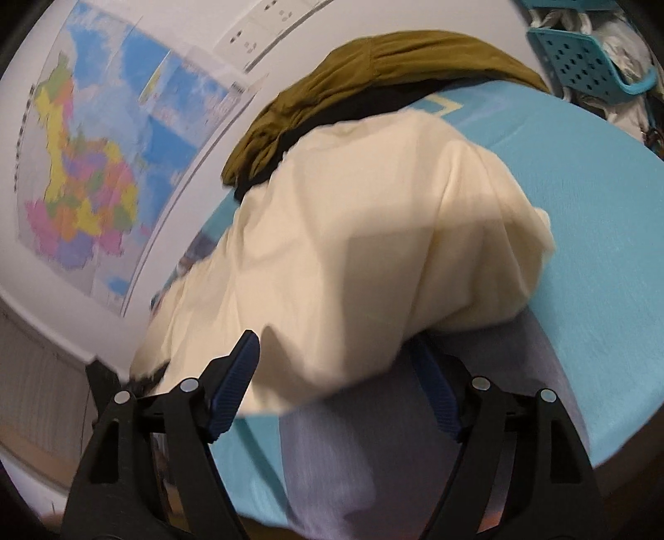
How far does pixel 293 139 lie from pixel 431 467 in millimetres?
382

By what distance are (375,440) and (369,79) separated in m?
0.319

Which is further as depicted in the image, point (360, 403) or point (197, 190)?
point (197, 190)

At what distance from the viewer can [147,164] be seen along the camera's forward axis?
1.359ft

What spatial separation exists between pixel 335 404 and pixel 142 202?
24.91 inches

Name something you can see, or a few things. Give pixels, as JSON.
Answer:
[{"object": "wall maps", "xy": [91, 166]}, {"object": "bed", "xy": [581, 216]}]

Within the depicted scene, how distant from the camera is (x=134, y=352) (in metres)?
0.952

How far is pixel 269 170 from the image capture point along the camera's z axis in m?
0.374

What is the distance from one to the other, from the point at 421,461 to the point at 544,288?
3.52 inches

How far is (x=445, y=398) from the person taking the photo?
0.219 ft

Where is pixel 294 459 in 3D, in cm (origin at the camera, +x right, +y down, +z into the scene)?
(-2.4, 11.1, 12.2)

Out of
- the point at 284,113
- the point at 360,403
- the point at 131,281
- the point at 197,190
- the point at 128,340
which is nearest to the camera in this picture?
the point at 360,403

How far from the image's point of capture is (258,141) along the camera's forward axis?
1.159 ft

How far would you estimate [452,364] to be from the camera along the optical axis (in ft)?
0.249

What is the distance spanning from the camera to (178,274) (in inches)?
24.47

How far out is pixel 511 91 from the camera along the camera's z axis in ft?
0.469

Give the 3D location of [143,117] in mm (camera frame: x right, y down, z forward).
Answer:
(-383, -312, 339)

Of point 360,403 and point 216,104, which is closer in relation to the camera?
point 360,403
